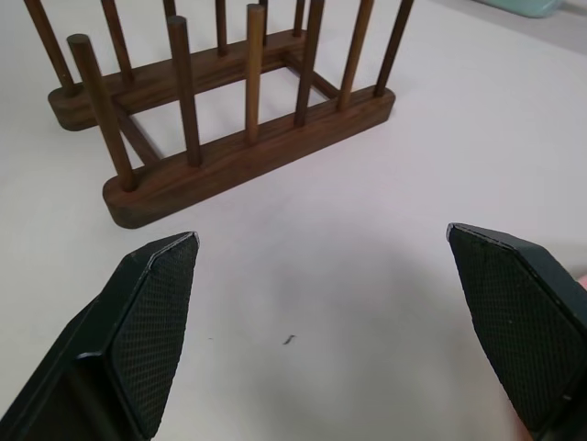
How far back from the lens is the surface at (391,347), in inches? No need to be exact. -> Maybe 6 inches.
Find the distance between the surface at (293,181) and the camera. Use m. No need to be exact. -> The camera is 0.23 meters from the surface at (293,181).
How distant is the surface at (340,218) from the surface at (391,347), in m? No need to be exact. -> Looks like 0.08 meters.
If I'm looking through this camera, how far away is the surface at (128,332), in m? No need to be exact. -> The surface at (128,332) sits about 0.06 meters away.
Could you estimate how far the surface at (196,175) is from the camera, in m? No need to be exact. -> The depth is 0.20 meters.
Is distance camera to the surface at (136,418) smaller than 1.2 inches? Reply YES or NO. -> NO
